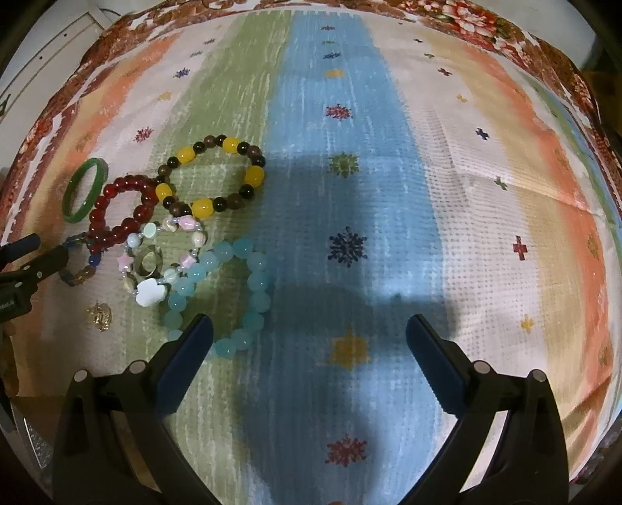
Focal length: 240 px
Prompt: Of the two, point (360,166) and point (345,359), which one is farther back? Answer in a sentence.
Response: Between point (360,166) and point (345,359), the greater distance from the camera belongs to point (360,166).

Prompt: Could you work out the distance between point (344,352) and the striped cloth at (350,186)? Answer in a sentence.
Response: Point (344,352) and the striped cloth at (350,186) are 10.0 cm apart.

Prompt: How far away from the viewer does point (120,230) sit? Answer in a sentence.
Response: Seen from the camera, point (120,230) lies at a depth of 13.2 cm.

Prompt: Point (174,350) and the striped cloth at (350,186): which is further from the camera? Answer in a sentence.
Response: Out of point (174,350) and the striped cloth at (350,186), the one further from the camera is the striped cloth at (350,186).

